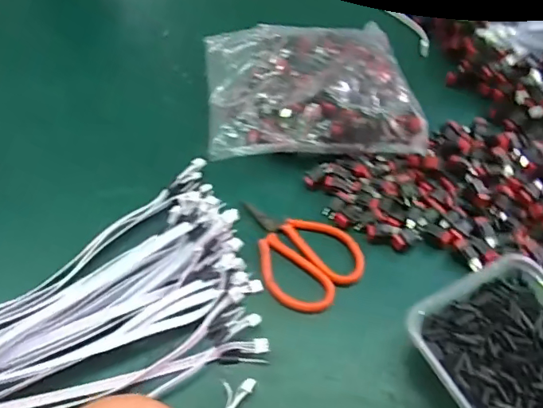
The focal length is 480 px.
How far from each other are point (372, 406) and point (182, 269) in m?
0.164

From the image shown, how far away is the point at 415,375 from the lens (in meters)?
0.335

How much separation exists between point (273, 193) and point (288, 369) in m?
0.160

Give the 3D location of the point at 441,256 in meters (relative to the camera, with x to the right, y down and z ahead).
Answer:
(0.139, 0.043, 0.393)

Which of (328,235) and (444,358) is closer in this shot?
(444,358)

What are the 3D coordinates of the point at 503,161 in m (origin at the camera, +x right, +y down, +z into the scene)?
(0.200, -0.037, 0.414)

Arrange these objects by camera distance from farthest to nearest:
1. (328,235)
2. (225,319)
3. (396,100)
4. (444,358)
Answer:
(396,100) → (328,235) → (225,319) → (444,358)

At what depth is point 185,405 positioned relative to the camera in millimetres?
327

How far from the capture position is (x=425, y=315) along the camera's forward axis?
1.063 ft

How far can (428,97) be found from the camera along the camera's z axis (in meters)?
0.527

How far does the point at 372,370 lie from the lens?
0.335 meters

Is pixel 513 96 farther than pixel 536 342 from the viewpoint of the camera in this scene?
Yes

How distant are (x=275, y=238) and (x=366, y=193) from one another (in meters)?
0.088

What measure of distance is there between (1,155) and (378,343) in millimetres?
609

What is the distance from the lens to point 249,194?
1.407ft

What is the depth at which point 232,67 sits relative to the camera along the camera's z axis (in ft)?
1.614

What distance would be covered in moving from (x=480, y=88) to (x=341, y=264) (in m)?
0.254

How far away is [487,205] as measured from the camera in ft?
1.309

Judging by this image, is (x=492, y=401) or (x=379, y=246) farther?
(x=379, y=246)

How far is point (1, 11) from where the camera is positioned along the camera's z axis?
28.22 inches

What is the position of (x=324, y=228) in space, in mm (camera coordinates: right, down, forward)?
(43, 20, 393)

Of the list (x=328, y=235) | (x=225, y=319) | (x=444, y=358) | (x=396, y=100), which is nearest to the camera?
(x=444, y=358)

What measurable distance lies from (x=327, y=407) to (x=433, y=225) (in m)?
0.168
